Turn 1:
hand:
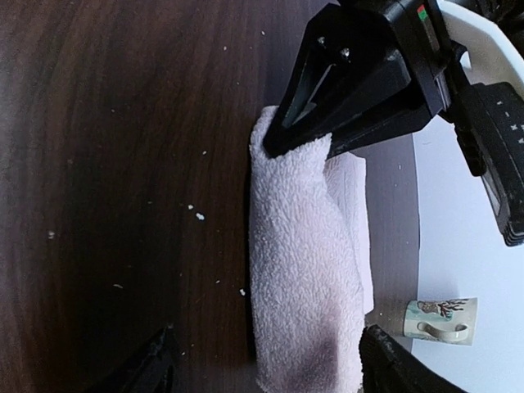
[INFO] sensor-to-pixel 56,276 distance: 3 inches
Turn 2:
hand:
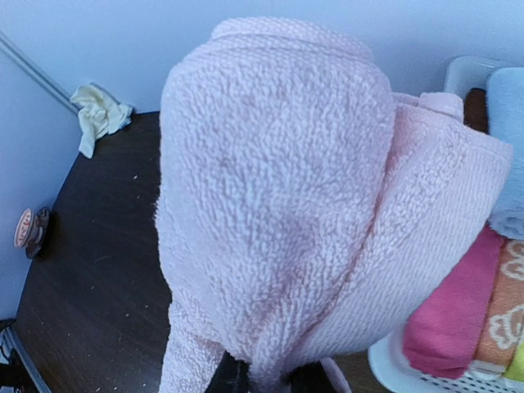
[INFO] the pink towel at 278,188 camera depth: 2 inches
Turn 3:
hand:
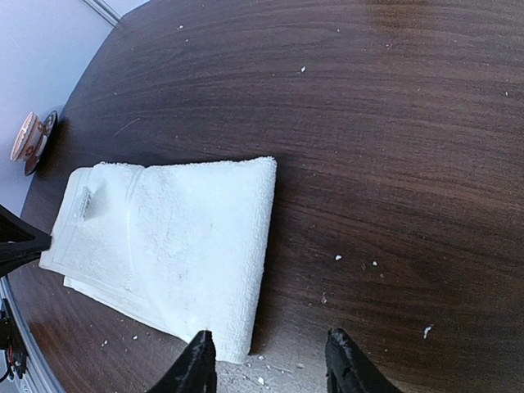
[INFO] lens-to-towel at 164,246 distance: 7 inches
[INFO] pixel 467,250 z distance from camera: 5 inches
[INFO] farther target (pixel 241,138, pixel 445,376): pixel 241,138
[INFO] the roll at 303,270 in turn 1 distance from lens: 5 inches
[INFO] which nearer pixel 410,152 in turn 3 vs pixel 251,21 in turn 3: pixel 410,152 in turn 3
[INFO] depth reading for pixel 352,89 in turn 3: 7 inches
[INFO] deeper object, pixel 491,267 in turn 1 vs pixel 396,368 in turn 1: pixel 491,267 in turn 1
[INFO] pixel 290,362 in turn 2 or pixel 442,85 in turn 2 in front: pixel 290,362 in turn 2
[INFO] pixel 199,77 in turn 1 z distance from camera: 5 inches
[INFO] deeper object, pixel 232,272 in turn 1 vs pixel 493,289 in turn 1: pixel 493,289 in turn 1
